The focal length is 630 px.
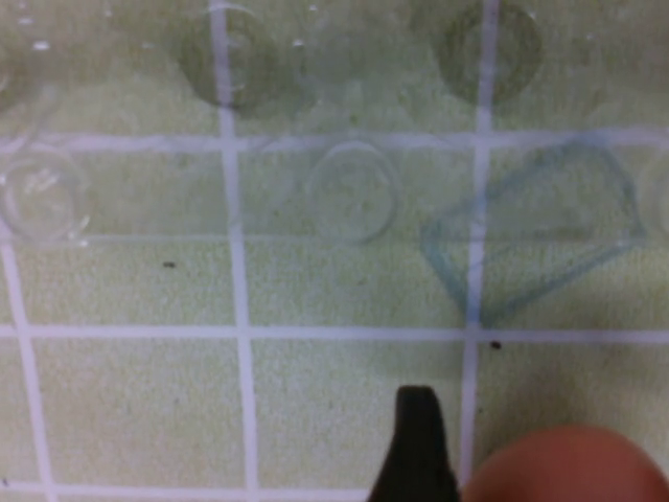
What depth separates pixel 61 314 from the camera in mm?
148

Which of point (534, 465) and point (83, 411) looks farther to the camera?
point (83, 411)

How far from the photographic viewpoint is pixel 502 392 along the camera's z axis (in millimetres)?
148

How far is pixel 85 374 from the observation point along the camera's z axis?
0.15 m

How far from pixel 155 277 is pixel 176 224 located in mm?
14

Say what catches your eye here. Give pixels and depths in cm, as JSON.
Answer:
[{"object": "egg", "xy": [569, 465], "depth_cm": 12.2}]

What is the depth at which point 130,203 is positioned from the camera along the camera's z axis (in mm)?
138

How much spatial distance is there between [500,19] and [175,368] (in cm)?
10.4

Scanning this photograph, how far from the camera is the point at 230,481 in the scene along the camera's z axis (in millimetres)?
162

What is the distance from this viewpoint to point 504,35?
12.0 centimetres

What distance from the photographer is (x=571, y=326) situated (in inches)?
5.54

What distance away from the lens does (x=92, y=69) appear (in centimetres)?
12.8

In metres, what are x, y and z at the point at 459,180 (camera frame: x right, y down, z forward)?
(0.028, -0.016, 0.130)

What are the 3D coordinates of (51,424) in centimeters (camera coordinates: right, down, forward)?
(-6.9, 4.2, 15.9)

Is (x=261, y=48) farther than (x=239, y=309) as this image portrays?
No

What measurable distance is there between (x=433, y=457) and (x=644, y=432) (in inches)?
3.38

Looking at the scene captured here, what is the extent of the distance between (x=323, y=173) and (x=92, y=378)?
7.7cm
